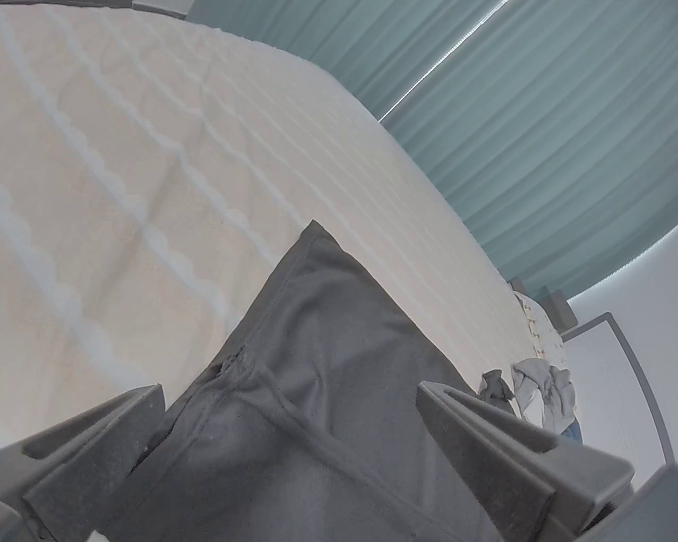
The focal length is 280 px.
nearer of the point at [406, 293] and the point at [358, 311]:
point at [358, 311]
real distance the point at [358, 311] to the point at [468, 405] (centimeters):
21.3
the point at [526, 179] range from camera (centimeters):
143.5
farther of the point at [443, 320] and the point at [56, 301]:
point at [443, 320]
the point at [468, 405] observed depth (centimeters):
7.8
